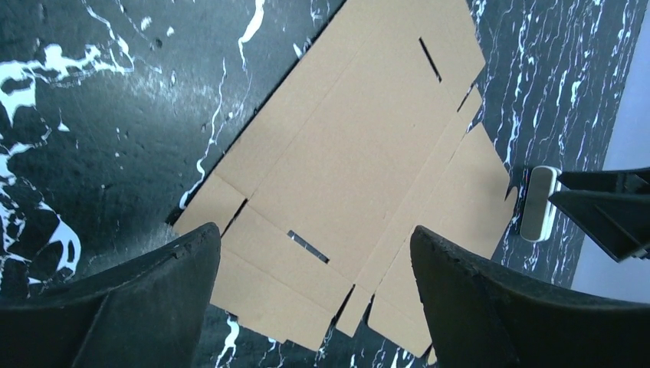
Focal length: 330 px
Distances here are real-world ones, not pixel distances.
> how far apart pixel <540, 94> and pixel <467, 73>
18.1 cm
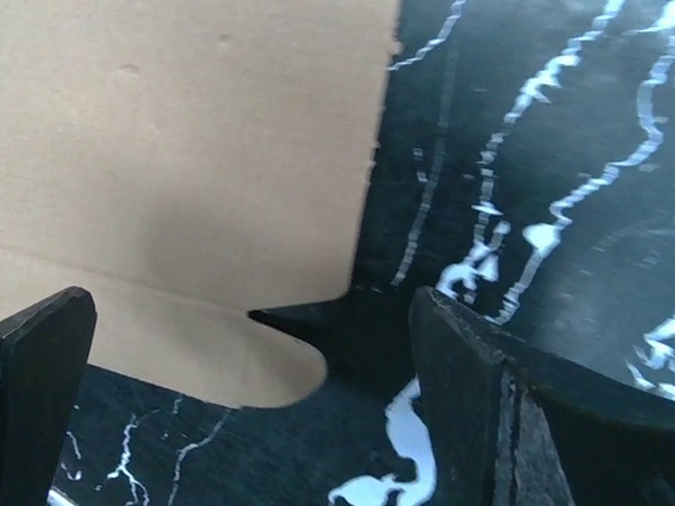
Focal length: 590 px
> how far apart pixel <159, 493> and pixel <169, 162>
12.0 cm
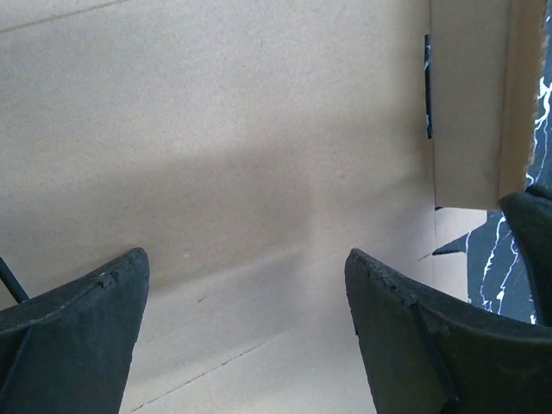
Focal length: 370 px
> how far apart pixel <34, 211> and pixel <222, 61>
8.5 cm
